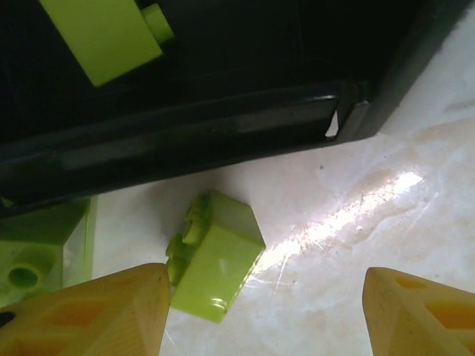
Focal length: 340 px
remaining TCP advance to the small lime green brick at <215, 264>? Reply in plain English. The forward offset of the small lime green brick at <215, 264> from the gripper's fingertips along the gripper's pointing direction is 0.9 centimetres.
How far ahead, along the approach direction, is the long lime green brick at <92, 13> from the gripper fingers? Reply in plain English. The fingertips would draw level with the long lime green brick at <92, 13> after a forward move of 1.5 centimetres.
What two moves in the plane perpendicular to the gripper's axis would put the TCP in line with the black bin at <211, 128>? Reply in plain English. The in-plane displacement from the gripper axis to the black bin at <211, 128> amounts to 1.4 centimetres left and 4.3 centimetres up.
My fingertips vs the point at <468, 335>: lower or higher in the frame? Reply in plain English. The fingertips are higher in the frame.
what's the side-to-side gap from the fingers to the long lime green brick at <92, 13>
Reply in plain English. The lateral move that lines the hand up with the long lime green brick at <92, 13> is 4.1 centimetres left.
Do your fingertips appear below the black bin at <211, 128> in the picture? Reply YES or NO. YES.
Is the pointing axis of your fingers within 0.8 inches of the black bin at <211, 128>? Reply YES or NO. NO
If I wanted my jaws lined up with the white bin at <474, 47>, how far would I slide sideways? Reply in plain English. The lateral move that lines the hand up with the white bin at <474, 47> is 4.4 centimetres right.
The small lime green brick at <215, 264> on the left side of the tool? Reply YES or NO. YES
